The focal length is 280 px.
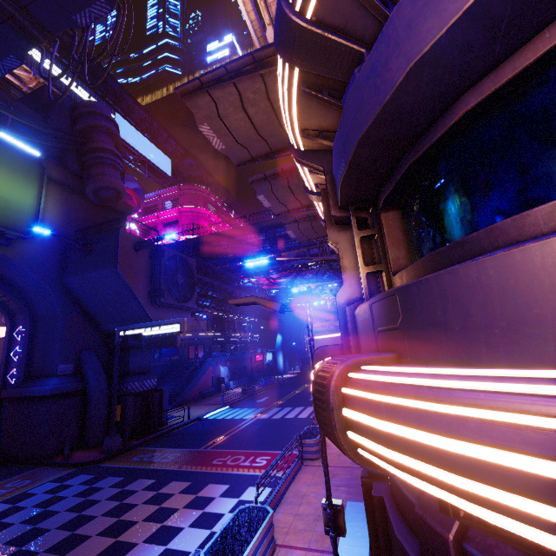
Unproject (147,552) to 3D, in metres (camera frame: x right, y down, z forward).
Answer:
(-3.62, 7.61, 7.69)

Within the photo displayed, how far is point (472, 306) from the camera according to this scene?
1.78 m

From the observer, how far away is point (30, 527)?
31.0 feet

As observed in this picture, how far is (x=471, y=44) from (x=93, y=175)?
2377 cm

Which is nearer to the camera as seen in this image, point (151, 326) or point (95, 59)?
point (95, 59)

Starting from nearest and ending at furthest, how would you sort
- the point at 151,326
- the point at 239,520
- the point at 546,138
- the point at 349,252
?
1. the point at 546,138
2. the point at 349,252
3. the point at 239,520
4. the point at 151,326

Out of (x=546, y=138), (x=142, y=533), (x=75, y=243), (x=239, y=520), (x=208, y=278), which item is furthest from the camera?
(x=208, y=278)

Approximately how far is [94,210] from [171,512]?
21.2m

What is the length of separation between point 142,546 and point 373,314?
10.1 metres

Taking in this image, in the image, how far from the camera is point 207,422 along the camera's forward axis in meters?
22.1

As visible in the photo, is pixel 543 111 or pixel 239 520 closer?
pixel 543 111

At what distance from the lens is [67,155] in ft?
67.3

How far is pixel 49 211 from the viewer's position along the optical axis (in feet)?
61.4

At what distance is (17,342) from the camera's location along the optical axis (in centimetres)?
1920

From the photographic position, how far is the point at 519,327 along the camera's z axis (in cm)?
156

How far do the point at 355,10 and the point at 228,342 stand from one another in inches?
2177

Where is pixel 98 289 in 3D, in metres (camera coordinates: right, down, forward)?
(-11.96, 0.78, 18.53)

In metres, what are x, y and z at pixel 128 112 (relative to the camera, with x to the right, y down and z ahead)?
(-25.02, -27.63, 46.41)

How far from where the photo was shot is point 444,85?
7.72ft

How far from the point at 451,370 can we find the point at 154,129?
5947 cm

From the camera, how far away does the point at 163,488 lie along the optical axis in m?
11.4

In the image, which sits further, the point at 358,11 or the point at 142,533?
the point at 142,533

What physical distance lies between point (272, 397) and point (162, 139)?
5056 cm
